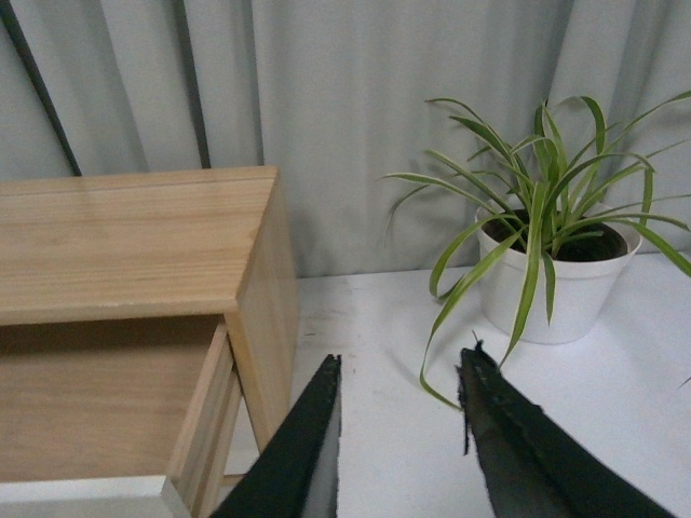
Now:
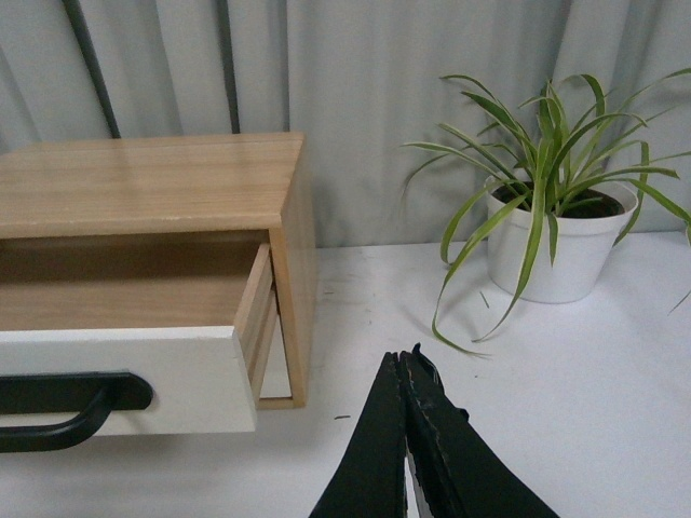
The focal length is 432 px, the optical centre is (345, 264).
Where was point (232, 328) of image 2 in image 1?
[163, 479]
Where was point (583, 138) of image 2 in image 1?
[581, 172]
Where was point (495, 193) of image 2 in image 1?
[487, 228]
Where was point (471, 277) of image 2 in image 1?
[462, 314]
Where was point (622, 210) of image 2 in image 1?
[624, 247]
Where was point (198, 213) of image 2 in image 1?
[142, 296]
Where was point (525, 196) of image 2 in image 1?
[519, 233]
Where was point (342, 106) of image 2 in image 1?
[320, 133]
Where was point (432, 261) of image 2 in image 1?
[421, 294]
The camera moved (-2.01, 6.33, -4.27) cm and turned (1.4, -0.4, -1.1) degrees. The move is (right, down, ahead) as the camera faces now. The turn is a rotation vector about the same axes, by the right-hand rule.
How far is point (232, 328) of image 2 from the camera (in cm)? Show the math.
In image 1: (163, 479)
Lens distortion: small
Corrected for the turn = (163, 479) rotated by (-1.4, 0.4, 1.1) degrees = (160, 488)
Disparity in y = 488 - 328 = 160 px
Pixels from centre = 488 - 264 = 224 px
Depth = (focal length × move down - pixels from centre × move ahead) / disparity = (432 × 6.33 - 224 × (-4.27)) / 160 = (2734.56 - (-956.48)) / 160 = 3691.04 / 160 = 23.1 cm
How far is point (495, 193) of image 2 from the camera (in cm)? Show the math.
In image 1: (487, 228)
Lens distortion: small
Corrected for the turn = (487, 228) rotated by (-1.4, 0.4, 1.1) degrees = (491, 241)
Disparity in y = 241 - 193 = 48 px
Pixels from centre = 241 - 264 = -23 px
Depth = (focal length × move down - pixels from centre × move ahead) / disparity = (432 × 6.33 - (-23) × (-4.27)) / 48 = (2734.56 - 98.21) / 48 = 2636.35 / 48 = 54.9 cm
